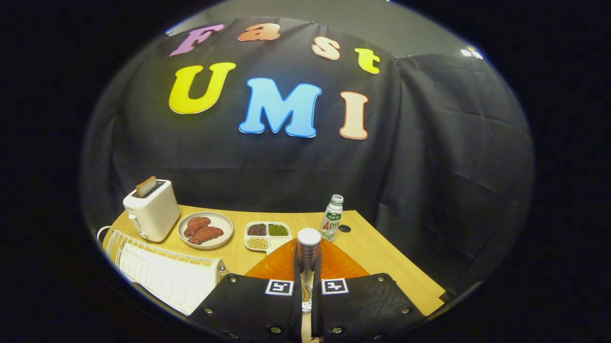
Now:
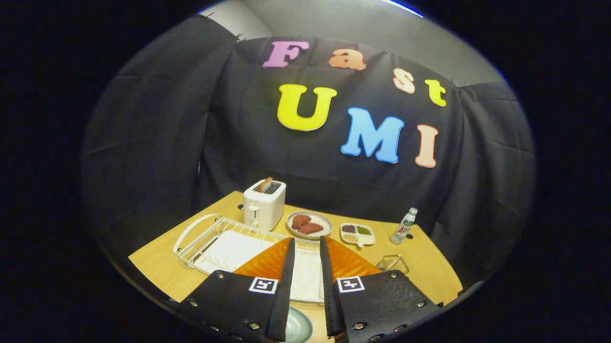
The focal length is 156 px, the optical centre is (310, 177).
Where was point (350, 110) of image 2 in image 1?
[250, 81]
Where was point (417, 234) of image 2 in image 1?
[356, 223]
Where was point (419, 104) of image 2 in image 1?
[344, 71]
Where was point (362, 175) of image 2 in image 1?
[272, 157]
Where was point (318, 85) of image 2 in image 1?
[216, 62]
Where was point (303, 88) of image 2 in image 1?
[200, 68]
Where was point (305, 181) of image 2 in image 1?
[204, 174]
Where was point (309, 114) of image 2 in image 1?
[201, 94]
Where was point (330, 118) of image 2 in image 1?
[225, 94]
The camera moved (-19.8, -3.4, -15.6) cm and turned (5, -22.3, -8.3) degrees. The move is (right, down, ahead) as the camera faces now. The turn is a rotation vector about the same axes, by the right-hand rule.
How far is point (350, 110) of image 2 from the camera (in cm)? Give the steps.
Same point in image 1: (250, 81)
Lens distortion: too large to triangulate
Depth by eye ~ 81.1 cm
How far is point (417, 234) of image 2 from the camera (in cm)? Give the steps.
Same point in image 1: (356, 223)
Lens distortion: too large to triangulate
Depth by eye ~ 63.7 cm
